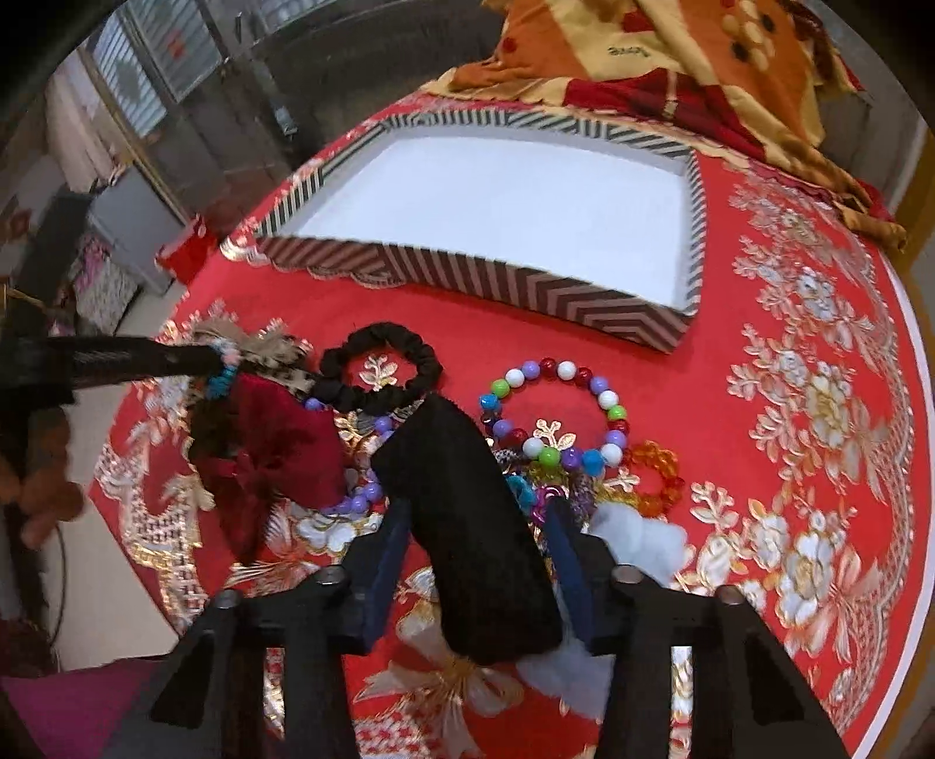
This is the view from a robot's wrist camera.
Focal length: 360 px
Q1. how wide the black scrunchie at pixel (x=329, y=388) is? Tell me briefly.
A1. roughly 0.062 m

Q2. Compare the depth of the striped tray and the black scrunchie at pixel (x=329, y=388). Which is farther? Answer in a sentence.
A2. That would be the striped tray.

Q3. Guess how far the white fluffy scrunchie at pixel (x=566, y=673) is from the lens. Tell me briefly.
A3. 0.100 m, roughly.

